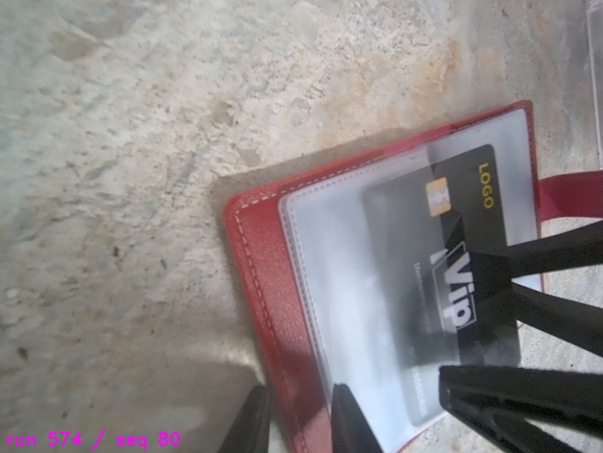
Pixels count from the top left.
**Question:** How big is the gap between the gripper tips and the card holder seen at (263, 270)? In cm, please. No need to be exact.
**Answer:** roughly 4cm

